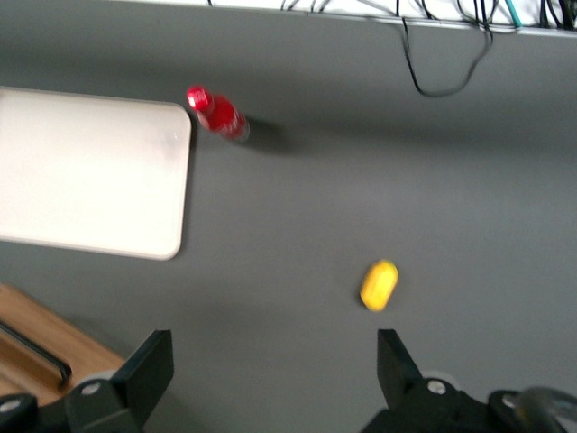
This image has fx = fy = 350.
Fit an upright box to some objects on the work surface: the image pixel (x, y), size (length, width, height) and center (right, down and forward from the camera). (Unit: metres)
- red bottle: [216, 114]; [0.051, 0.043, 0.176]; [-0.092, -0.139, 0.509] m

